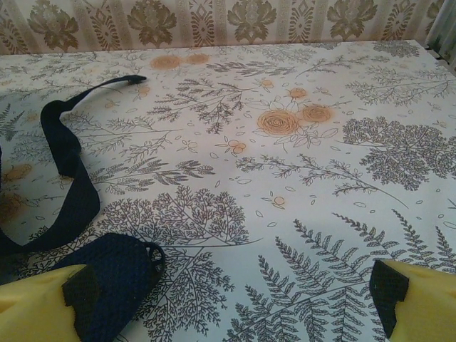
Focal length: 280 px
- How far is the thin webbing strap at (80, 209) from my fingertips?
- approximately 14.1 cm
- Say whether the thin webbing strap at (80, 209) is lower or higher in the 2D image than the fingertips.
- higher
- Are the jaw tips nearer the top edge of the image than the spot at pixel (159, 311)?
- yes
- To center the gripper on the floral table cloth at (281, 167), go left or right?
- right
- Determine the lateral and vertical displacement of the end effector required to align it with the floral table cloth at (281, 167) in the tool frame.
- right 4.2 cm, down 2.3 cm
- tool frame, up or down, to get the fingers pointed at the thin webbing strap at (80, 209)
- down
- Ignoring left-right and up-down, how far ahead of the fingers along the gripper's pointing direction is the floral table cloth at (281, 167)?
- approximately 14.1 cm
